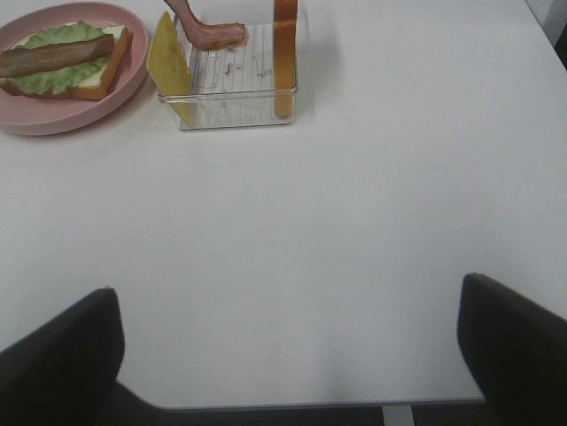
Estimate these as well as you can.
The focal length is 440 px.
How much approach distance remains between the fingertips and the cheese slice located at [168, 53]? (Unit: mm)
355
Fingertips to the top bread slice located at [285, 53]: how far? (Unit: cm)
31
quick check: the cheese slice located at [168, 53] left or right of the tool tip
left
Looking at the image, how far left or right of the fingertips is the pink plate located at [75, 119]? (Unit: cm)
20 left
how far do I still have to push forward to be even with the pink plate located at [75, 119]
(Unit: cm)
34
